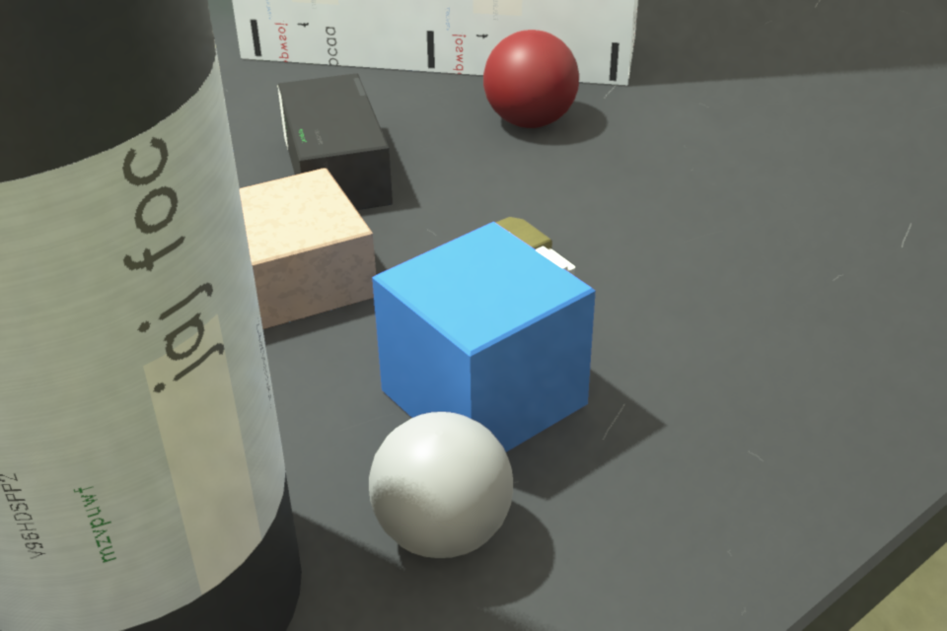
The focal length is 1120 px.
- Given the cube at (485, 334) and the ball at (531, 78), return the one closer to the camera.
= cube
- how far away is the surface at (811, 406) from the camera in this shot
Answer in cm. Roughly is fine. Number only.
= 36
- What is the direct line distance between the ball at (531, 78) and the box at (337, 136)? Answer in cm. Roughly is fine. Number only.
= 9
